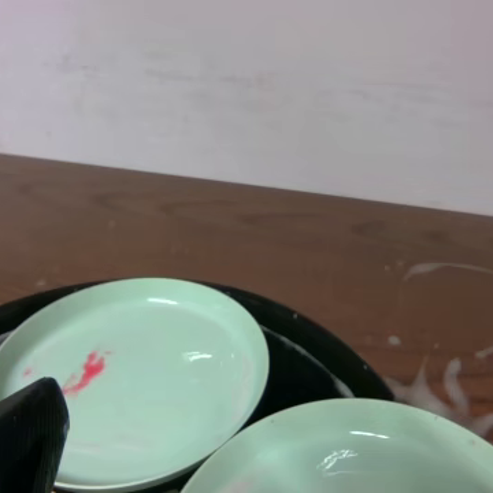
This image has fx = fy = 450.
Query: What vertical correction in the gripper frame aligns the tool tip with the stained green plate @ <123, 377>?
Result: 14.1 cm down.
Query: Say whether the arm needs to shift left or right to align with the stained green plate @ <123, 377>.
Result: left
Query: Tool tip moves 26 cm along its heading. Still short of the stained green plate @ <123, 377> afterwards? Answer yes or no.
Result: No.
